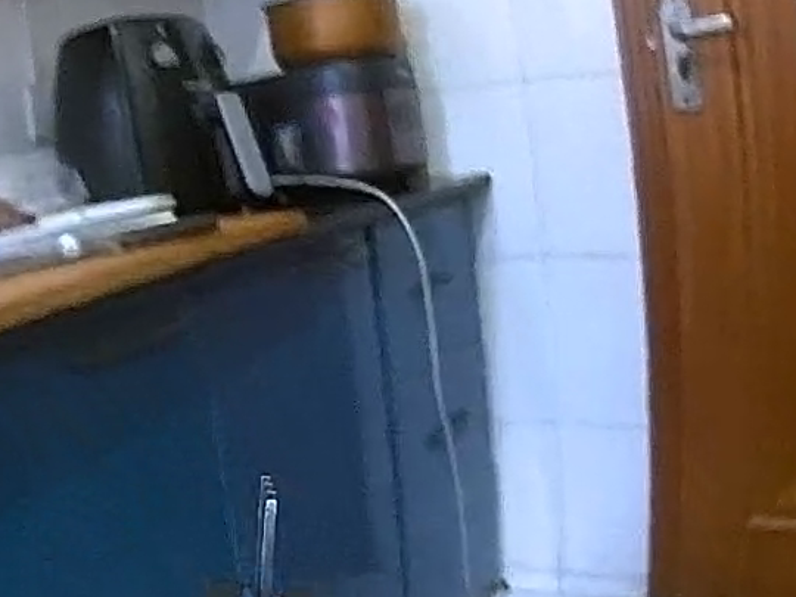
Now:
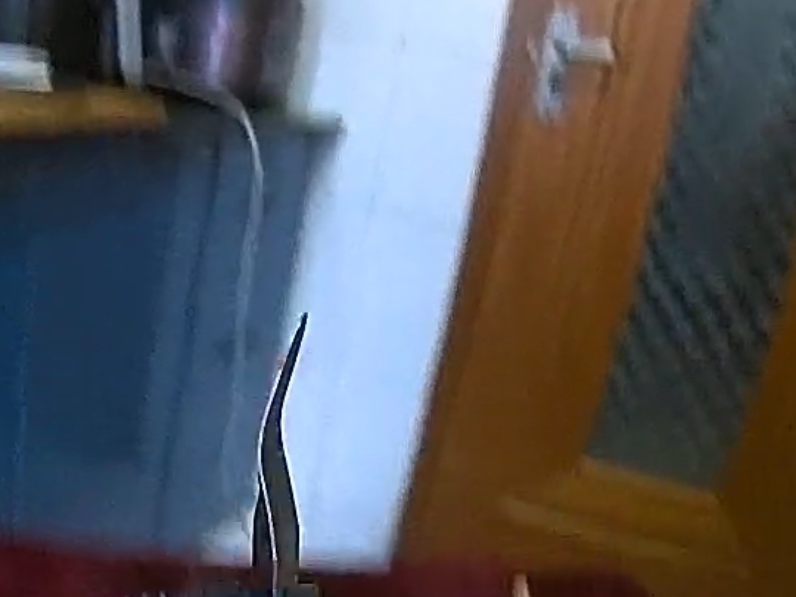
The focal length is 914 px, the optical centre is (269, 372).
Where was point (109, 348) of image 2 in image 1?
[314, 472]
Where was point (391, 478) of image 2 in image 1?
[635, 525]
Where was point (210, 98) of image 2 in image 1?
[347, 187]
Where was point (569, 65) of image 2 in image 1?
[694, 49]
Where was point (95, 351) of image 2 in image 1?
[300, 479]
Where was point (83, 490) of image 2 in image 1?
out of view
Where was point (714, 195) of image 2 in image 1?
out of view
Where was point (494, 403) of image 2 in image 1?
[719, 419]
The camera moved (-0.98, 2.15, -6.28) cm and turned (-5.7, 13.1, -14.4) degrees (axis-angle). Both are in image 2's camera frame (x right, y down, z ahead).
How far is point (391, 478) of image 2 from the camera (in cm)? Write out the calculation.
Match in image 1: (635, 525)
Lens distortion: too large to triangulate
Depth ≈ 170.9 cm
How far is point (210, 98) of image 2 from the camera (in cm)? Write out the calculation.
Match in image 1: (347, 187)
Lens distortion: too large to triangulate
Depth ≈ 125.6 cm
